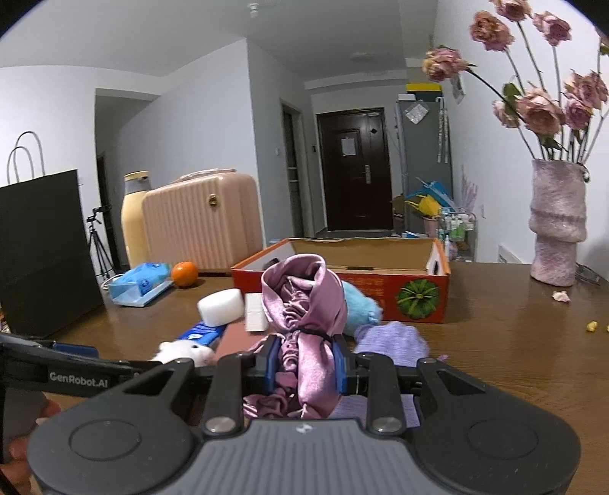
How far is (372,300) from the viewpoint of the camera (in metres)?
0.320

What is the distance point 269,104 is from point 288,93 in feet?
2.499

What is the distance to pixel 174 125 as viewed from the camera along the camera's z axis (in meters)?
2.886

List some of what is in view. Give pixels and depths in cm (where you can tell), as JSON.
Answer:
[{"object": "flower vase", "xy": [556, 229]}, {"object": "bunched pink satin cloth", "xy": [304, 305], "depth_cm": 14.2}, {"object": "black bag", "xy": [42, 251]}, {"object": "open red cardboard box", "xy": [399, 296], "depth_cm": 36.2}]

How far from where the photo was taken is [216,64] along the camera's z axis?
2471 mm

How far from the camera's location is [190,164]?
298.4 centimetres

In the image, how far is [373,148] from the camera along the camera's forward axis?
4.359 metres

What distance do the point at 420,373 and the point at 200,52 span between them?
3.711 meters

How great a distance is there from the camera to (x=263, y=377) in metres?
0.092

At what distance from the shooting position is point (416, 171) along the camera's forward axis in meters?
2.712

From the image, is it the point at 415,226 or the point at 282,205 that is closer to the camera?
the point at 415,226

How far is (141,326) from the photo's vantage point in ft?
1.424

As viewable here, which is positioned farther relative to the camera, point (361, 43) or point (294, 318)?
point (361, 43)

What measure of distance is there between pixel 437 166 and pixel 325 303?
3.071 meters

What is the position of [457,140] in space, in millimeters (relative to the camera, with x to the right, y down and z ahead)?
(1389, -1227, 2112)

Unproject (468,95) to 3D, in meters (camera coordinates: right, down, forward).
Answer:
(1.148, -1.264, 1.445)

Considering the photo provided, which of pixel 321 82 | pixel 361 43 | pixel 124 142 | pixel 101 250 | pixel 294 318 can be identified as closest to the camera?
pixel 294 318

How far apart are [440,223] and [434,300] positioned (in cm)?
200.9
